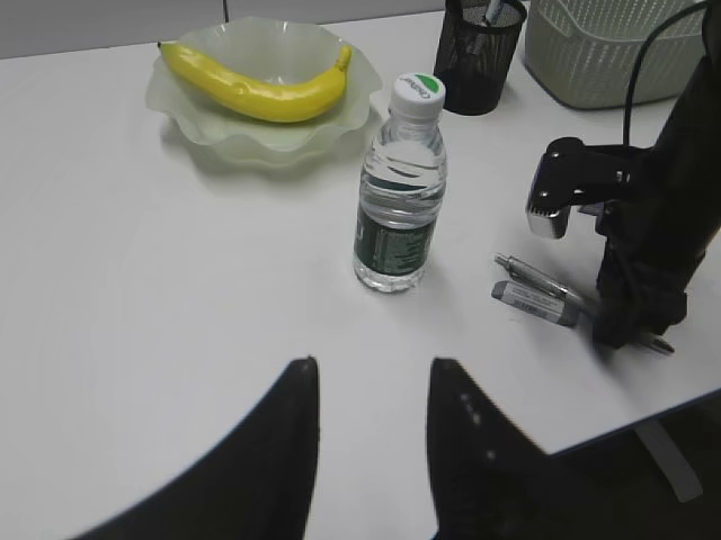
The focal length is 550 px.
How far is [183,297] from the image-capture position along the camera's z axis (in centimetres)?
41.6

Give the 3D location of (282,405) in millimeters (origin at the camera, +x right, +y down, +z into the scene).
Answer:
(-13, 27, 95)

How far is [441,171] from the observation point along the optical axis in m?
0.35

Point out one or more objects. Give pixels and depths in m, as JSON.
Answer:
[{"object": "counter", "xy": [170, 293], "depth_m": 0.418}]

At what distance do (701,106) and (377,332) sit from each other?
24.3 centimetres

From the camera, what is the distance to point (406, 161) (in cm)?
34.2

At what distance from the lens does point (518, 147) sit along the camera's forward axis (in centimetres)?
56.5

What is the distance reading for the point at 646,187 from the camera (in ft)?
1.06

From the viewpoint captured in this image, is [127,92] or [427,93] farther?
[127,92]

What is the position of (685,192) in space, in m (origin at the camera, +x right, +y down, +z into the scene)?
(0.174, -0.030, 0.301)

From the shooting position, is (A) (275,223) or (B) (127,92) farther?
(B) (127,92)

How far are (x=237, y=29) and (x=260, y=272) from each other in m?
0.29

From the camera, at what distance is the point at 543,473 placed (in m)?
0.08

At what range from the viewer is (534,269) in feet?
1.46

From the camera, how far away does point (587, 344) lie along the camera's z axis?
0.41 meters

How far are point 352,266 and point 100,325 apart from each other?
189mm

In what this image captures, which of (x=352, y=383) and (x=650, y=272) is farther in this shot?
(x=352, y=383)

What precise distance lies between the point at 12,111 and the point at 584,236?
55.2 cm
